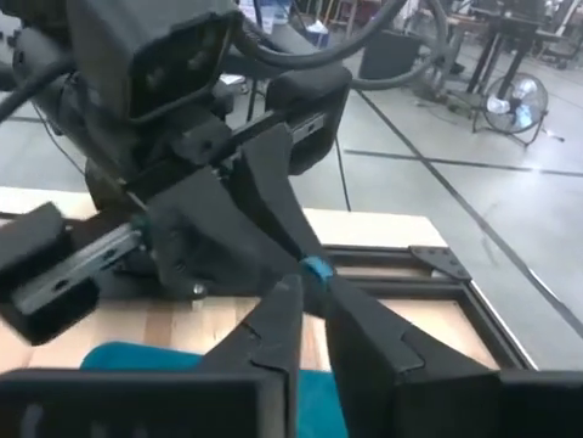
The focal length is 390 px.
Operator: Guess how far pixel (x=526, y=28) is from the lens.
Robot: approx. 411.1 cm
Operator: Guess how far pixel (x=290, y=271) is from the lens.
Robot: approx. 14.9 cm
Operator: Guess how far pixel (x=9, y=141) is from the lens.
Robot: approx. 228.2 cm
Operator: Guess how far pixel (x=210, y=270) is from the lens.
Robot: approx. 17.0 cm
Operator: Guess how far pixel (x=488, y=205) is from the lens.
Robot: approx. 273.4 cm
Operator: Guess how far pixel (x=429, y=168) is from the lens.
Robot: approx. 306.0 cm
